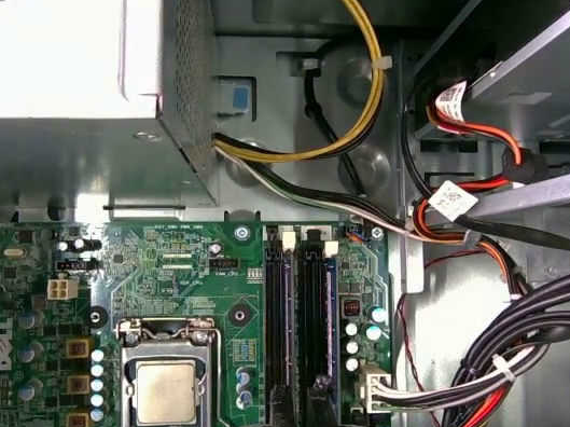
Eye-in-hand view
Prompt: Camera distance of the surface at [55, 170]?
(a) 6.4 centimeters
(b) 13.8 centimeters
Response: b

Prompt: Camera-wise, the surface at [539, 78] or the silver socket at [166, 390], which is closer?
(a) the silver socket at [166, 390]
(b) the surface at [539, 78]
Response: b

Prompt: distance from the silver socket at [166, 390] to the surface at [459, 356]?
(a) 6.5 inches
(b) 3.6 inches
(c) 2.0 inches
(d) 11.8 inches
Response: a

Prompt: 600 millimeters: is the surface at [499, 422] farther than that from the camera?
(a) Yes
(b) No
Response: b

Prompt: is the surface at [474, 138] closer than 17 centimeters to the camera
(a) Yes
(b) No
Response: b

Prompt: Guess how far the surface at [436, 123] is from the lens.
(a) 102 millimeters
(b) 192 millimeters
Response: b

